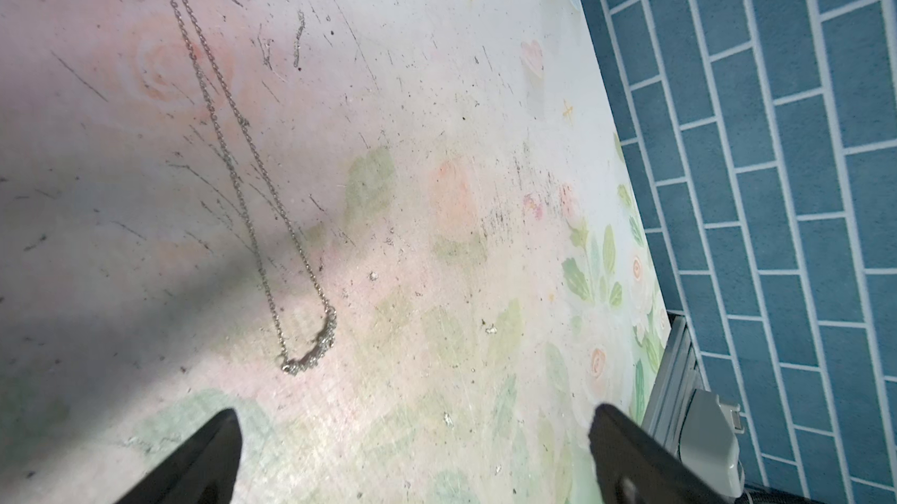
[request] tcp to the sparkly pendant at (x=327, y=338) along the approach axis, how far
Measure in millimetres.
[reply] 55 millimetres from the fingertips.
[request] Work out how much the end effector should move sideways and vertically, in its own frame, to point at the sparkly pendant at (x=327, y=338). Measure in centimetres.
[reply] To center the sparkly pendant at (x=327, y=338) on the tool axis, the gripper moves 4 centimetres to the left and 3 centimetres down.
